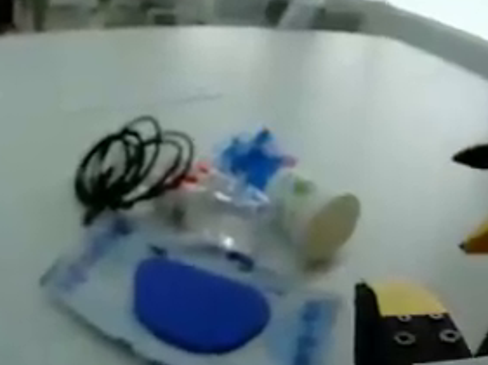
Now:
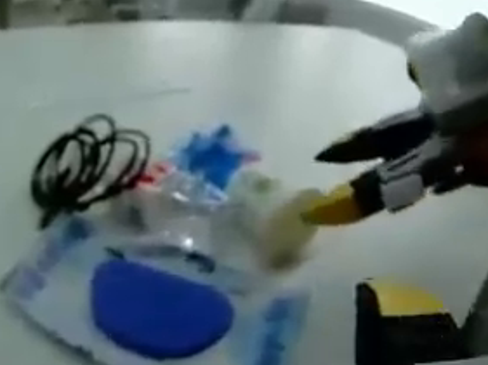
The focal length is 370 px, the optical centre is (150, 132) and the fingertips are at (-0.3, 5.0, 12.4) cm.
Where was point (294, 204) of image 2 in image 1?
[330, 208]
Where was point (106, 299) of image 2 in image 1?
[148, 295]
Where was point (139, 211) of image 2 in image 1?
[182, 210]
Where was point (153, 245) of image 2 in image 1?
[194, 244]
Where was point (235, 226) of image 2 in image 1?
[274, 228]
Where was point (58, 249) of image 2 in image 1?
[100, 245]
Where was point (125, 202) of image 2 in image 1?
[168, 202]
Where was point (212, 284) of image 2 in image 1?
[251, 282]
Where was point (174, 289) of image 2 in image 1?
[214, 286]
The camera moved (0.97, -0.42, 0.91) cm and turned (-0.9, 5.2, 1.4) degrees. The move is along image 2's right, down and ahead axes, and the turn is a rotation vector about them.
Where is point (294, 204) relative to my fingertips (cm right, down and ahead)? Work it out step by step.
Match in image 1: (330, 208)
Lens distortion: too large to triangulate
Depth by eye: about 28.1 cm
Right of the camera: about 11.7 cm
Down from the camera: about 5.9 cm
Offset = (right, down, depth) - fingertips = (11.7, 5.9, 28.1) - (-0.3, 5.0, 12.4) = (12.0, 0.9, 15.7) cm
Would the fingertips close on that exact spot? no
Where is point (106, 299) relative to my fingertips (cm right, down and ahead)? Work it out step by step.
Match in image 1: (148, 295)
Lens distortion: too large to triangulate
Depth by eye: about 24.6 cm
Right of the camera: about -3.2 cm
Down from the camera: about 12.1 cm
Offset = (right, down, depth) - fingertips = (-3.2, 12.1, 24.6) - (-0.3, 5.0, 12.4) = (-2.9, 7.1, 12.2) cm
Would the fingertips close on that exact spot? no
